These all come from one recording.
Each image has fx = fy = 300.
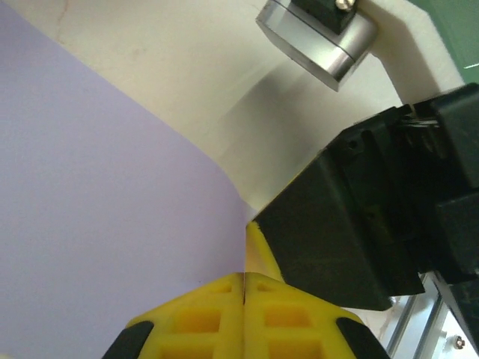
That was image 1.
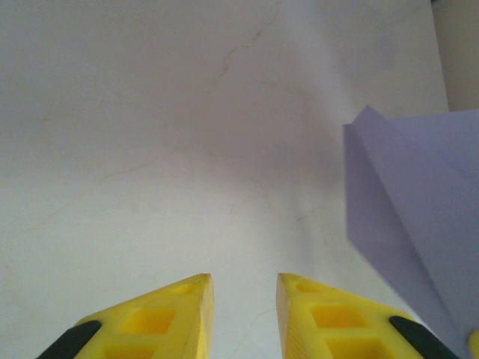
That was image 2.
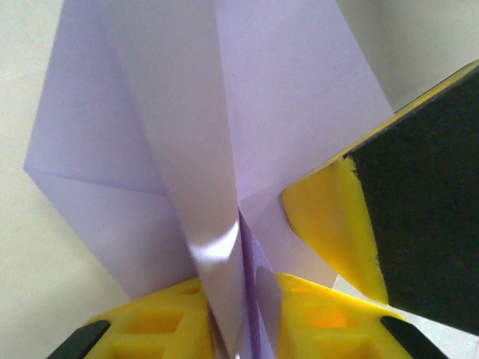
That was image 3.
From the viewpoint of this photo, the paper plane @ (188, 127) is 0.09 meters away.
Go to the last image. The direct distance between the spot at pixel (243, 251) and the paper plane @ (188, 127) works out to 0.04 meters.
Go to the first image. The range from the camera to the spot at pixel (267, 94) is 0.17 meters.
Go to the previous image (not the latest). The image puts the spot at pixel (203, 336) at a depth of 0.07 meters.
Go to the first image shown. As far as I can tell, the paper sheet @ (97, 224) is 0.12 meters from the camera.
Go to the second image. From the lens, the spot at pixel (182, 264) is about 0.20 meters away.
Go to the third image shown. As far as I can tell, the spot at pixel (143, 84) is 0.08 meters from the camera.
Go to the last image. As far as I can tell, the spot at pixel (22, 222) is 0.08 meters from the camera.
